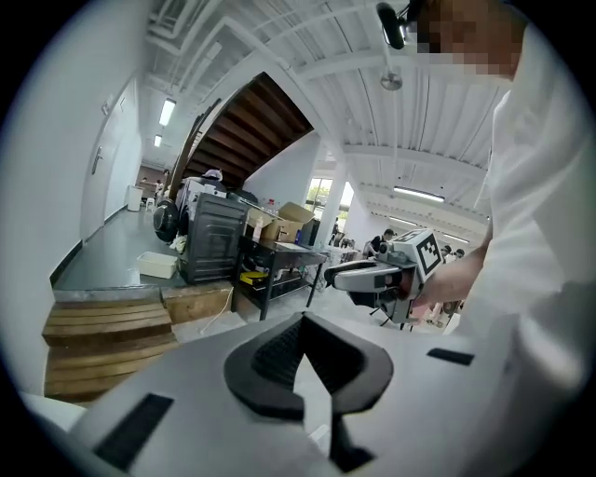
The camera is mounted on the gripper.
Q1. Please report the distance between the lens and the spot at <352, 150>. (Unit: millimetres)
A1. Roughly 2303 millimetres

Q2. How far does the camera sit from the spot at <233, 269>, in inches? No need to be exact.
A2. Roughly 57 inches

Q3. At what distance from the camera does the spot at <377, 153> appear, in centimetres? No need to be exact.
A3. Roughly 207 centimetres

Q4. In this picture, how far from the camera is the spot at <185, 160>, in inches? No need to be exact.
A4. Roughly 78 inches

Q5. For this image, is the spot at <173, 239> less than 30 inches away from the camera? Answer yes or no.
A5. No

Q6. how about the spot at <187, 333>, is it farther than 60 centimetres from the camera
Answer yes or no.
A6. Yes

